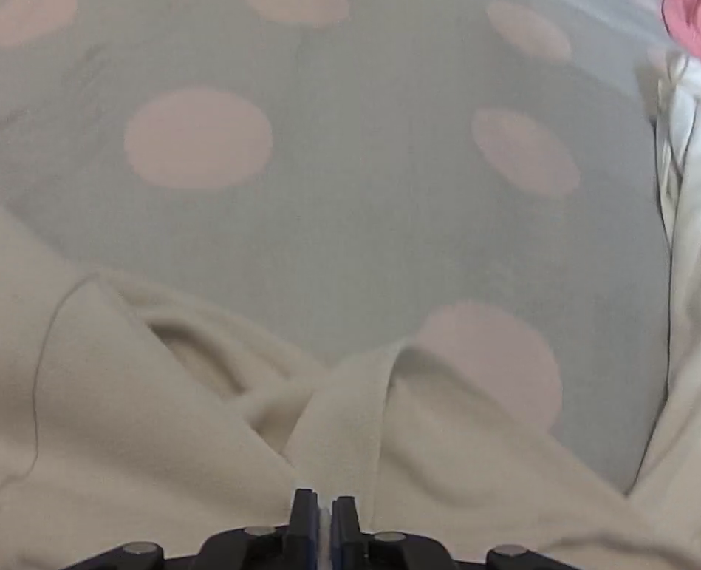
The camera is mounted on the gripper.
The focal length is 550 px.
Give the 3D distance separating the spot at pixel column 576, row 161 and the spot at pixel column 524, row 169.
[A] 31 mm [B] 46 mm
[B]

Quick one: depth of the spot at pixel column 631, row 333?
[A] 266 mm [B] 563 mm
[A]

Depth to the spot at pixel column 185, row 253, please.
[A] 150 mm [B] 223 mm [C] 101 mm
[B]

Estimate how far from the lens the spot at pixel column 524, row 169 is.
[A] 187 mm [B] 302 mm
[B]

